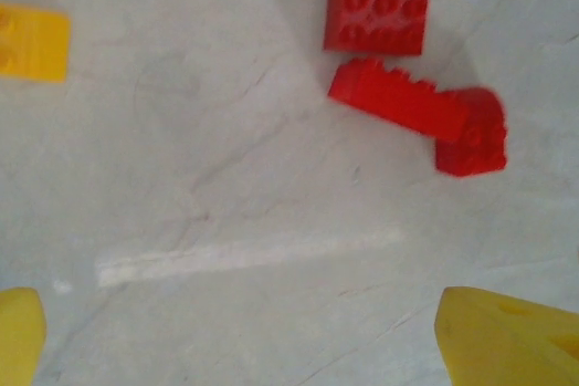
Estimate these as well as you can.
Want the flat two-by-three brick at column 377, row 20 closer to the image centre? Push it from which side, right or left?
right
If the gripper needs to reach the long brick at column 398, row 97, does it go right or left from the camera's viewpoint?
right
